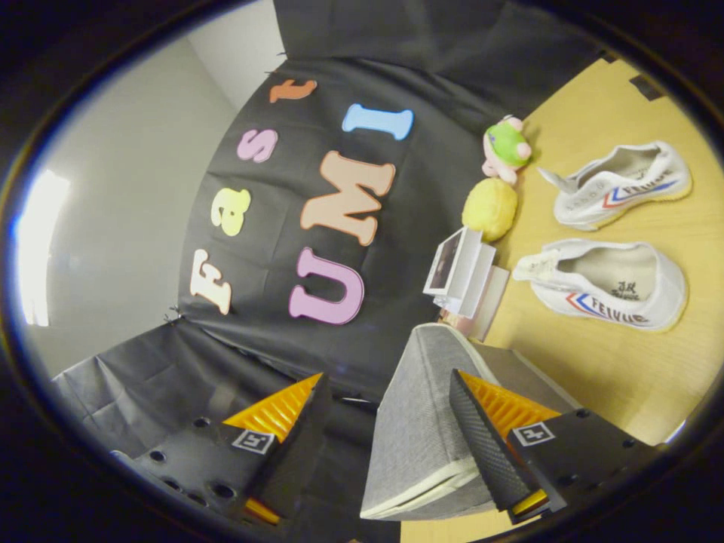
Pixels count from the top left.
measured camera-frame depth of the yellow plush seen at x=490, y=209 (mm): 491
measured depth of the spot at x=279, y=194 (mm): 962
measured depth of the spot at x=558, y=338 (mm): 246
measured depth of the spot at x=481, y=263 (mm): 471
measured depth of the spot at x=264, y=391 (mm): 881
